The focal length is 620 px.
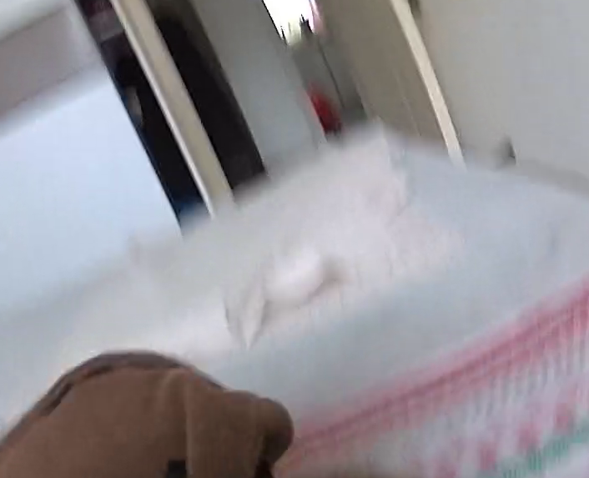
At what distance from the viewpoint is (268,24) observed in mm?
3626

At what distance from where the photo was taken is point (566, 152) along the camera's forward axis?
4.888 ft

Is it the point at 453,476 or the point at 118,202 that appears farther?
the point at 118,202

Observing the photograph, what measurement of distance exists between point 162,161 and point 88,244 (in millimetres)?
366

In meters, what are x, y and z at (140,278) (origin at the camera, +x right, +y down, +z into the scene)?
(-0.261, 0.064, 1.036)

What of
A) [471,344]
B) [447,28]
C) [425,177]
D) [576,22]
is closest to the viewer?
[471,344]

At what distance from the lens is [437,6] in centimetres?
171.6

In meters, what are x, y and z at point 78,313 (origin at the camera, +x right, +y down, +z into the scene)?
(-0.365, 0.121, 1.003)

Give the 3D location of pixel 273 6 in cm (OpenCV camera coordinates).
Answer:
(-10.0, -145.8, 370.0)

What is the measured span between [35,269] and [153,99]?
684 mm

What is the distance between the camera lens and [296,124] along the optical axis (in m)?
3.74

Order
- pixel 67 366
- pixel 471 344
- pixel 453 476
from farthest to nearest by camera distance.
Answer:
pixel 67 366 → pixel 471 344 → pixel 453 476

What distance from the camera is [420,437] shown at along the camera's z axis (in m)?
0.39

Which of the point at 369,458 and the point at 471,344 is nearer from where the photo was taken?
the point at 369,458

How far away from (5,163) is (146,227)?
0.52m

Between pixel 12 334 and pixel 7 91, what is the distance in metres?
1.07

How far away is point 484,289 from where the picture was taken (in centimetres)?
54.7

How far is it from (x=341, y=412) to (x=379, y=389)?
0.113ft

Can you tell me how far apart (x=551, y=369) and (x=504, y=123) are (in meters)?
1.43

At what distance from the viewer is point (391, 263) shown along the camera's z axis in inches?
26.54

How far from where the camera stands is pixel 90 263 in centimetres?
198.3

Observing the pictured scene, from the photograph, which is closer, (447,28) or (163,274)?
(163,274)

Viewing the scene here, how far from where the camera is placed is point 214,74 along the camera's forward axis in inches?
140.57
